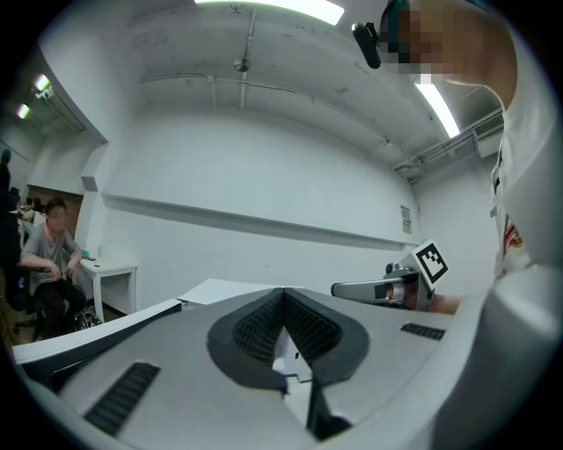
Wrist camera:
**Question:** the camera and the spot at pixel (197, 148) less than 7 feet apart? Reply YES or NO.
**Answer:** YES

**Question:** Estimate the real-world distance between the spot at pixel (185, 286) and the spot at pixel (349, 249).
**Answer:** That's roughly 6.7 feet.

**Question:** how far away is the spot at pixel (185, 286) from the camera in this shot
**Answer:** 3.7 feet from the camera.

**Question:** If I'm looking through this camera, how far away is the spot at pixel (300, 190)?
**Answer:** About 4.9 feet.

**Question:** Please give distance of the spot at pixel (197, 148) from the spot at pixel (300, 190).
**Answer:** approx 4.3 feet

**Question:** Give an estimate of the distance between the spot at pixel (351, 151) and the spot at pixel (363, 284).
**Answer:** 7.9 feet

